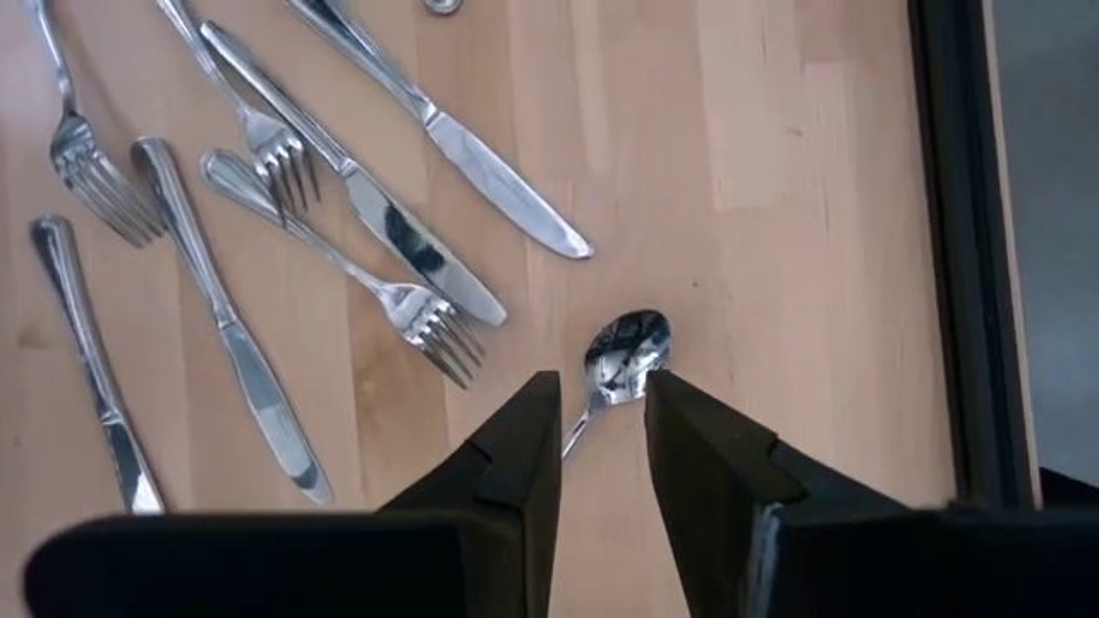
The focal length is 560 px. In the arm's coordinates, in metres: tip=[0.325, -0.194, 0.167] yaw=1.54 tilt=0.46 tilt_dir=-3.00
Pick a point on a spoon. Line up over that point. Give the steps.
Spoon: at (622, 354)
Spot straight below the gripper: (598, 378)
Error right in the picture ≈ 0.011 m
Error up in the picture ≈ 0.011 m
Picture right, in the arm's axes = (cos(yaw), sin(yaw)) = (cos(1.54), sin(1.54)) = (0.031, 1.000)
Picture up, in the arm's axes = (-sin(yaw), cos(yaw)) = (-1.000, 0.031)
Move = error right * picture right + error up * picture up = 0.011 * (0.031, 1.000) + 0.011 * (-1.000, 0.031) = (-0.011, 0.011) m
Target = tip + move = (0.325, -0.194) + (-0.011, 0.011) = (0.314, -0.183) m
Length of the move = sqrt((-0.011)^2 + 0.011^2) = 0.016 m
Lined up already (within 0.02 m)? 0.016 < 0.02, so yes
